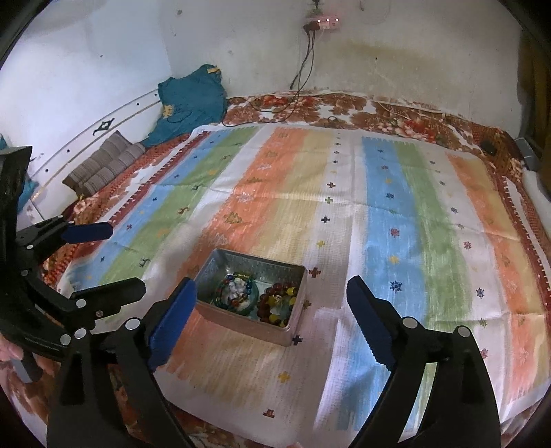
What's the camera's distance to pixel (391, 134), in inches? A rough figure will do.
The depth is 26 inches.
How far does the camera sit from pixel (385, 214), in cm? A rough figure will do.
Maybe 39 centimeters.
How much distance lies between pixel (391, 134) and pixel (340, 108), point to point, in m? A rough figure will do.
I'd say 0.26 meters.
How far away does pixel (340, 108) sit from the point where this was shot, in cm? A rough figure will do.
Pixel (340, 108) sits about 79 centimeters away.
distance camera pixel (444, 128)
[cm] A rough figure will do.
Roughly 61 centimeters from the viewpoint.
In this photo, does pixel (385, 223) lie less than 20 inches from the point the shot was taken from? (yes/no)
Yes
